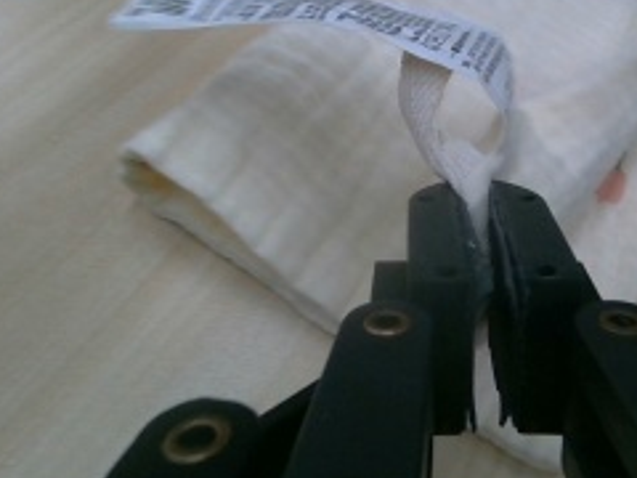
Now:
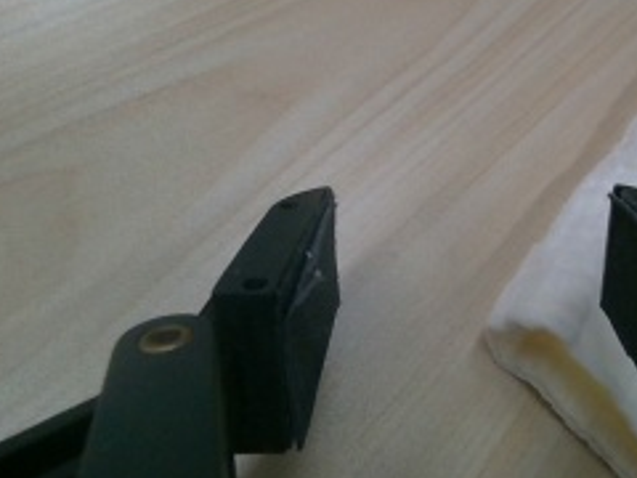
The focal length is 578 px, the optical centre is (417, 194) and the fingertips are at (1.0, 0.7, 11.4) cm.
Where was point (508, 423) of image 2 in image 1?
[159, 258]
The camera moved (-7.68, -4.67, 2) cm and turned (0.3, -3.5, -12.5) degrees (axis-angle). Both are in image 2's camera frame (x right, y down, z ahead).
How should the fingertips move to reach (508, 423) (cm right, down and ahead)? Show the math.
Match in image 1: (159, 258)
Lens distortion: small
Without the rotation = (159, 258) rotated by (-0.3, 3.5, 12.5) degrees = (192, 207)
Disparity in x = 192 - 508 = -316 px
Pixels from centre = 192 - 417 = -225 px
Depth = (focal length × move right - pixels from centre × move ahead) / disparity = (578 × (-7.68) - (-225) × 2) / (-316) = (-4439.04 - (-450)) / (-316) = -3989.04 / (-316) = 12.6 cm
Right of the camera = (x - centre x) × depth / focal length = (508 - 417) × 12.6 / 578 = 2.0 cm
Down from the camera = (y - centre y) × depth / focal length = (423 - 194) × 12.6 / 578 = 5.0 cm
Offset = (right, down, depth) - fingertips = (2.0, 5.0, 12.6) - (1.0, 0.7, 11.4) = (1.0, 4.3, 1.2) cm
Between the fingers? no
